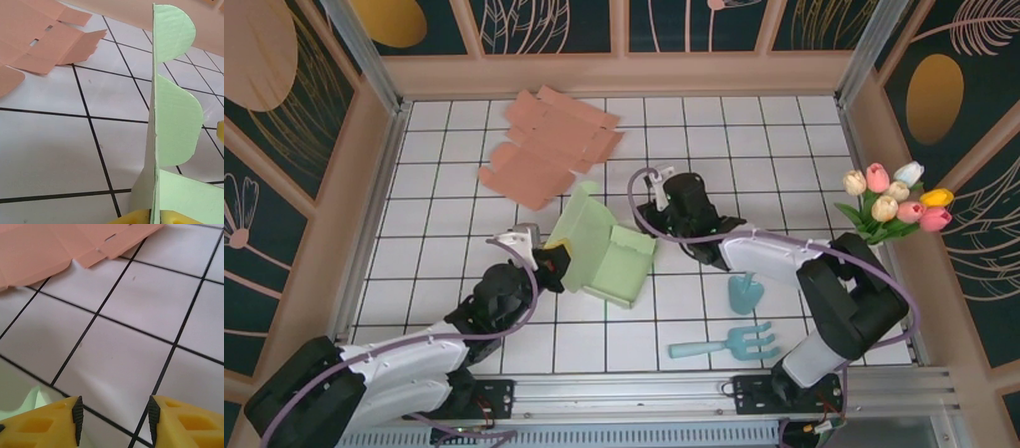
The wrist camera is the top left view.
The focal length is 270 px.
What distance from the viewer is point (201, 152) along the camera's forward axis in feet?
1.192

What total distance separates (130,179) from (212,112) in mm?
255

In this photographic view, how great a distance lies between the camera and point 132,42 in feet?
1.744

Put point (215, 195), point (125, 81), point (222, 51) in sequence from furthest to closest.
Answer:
1. point (222, 51)
2. point (125, 81)
3. point (215, 195)

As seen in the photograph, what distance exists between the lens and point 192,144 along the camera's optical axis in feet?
0.631

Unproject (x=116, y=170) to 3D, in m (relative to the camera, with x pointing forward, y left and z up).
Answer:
(0.280, -0.006, -0.061)

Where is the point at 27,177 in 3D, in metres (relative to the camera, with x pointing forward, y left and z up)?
(0.235, 0.071, -0.056)

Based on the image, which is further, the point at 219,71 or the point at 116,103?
the point at 219,71

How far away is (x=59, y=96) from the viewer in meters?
0.328

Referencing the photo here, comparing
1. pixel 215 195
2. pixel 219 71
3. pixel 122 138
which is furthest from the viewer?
pixel 219 71

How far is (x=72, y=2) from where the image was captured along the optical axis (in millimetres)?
567

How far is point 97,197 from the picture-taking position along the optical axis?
0.247 metres

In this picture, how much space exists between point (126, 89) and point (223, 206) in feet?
0.721

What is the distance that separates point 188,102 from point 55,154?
0.481 ft

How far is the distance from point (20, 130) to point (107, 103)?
12.3 cm

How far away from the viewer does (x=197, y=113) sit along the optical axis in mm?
177

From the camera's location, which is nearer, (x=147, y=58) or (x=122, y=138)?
(x=122, y=138)

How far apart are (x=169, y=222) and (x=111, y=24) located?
0.516 metres

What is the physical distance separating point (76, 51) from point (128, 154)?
0.172m

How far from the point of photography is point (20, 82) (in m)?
0.303

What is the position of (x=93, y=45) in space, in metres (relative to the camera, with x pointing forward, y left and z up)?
(0.380, 0.024, 0.091)

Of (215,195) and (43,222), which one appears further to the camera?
(215,195)

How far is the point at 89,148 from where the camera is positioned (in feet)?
0.942
